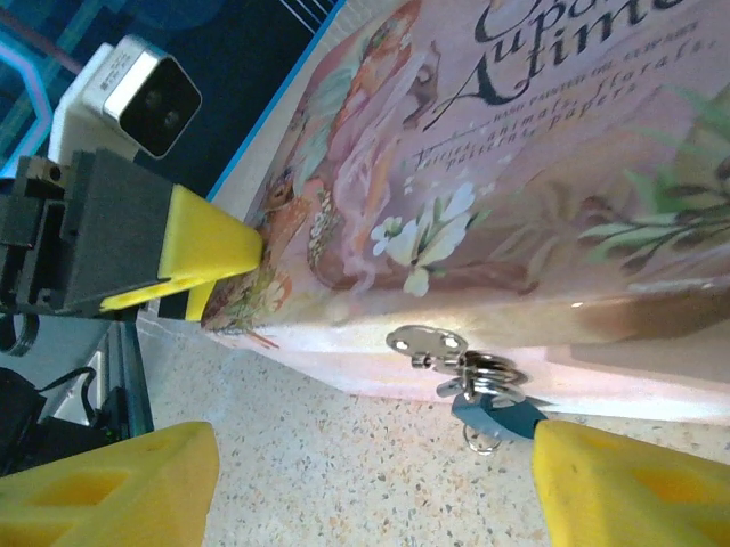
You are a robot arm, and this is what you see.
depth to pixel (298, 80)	24.0 inches
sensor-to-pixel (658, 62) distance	3.5 inches
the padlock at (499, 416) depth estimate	5.5 inches
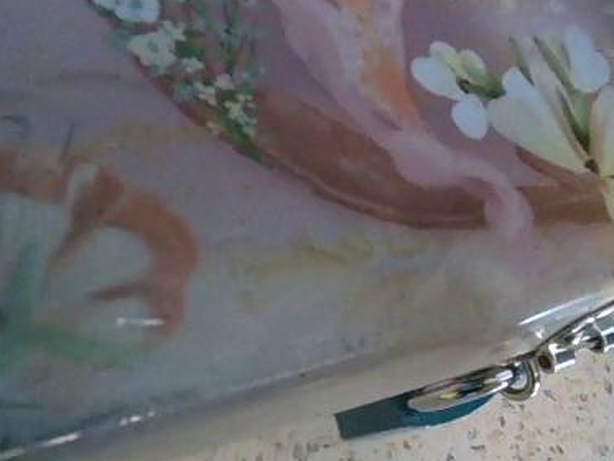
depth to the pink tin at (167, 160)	2.2 inches
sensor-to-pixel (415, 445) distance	5.8 inches
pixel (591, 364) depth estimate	7.0 inches
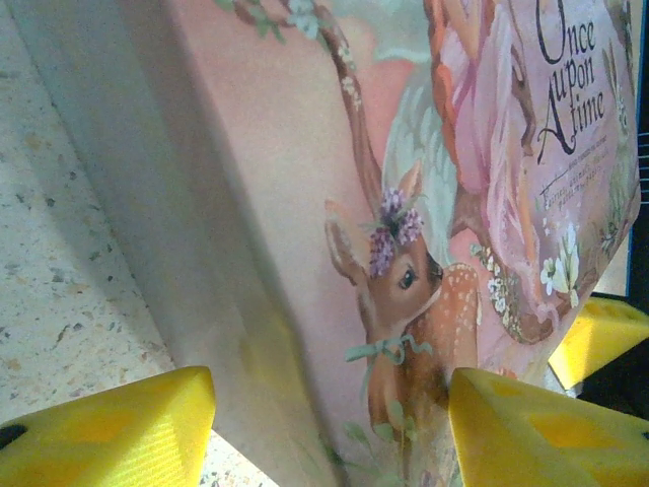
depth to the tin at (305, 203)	2.4 inches
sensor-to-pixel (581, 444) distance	2.5 inches
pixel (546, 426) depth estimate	2.7 inches
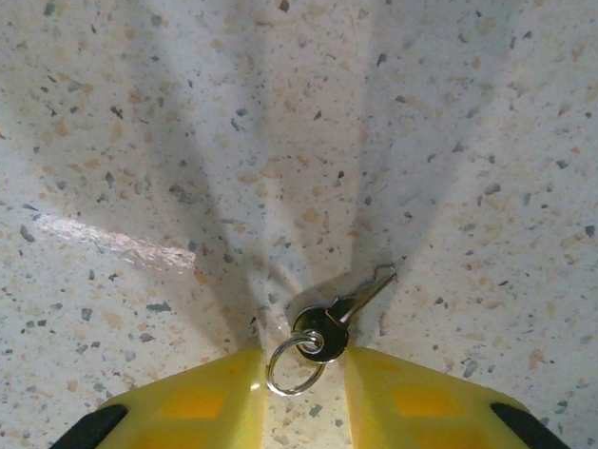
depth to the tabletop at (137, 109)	3.1 inches
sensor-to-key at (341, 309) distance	3.5 inches
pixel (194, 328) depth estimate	3.6 inches
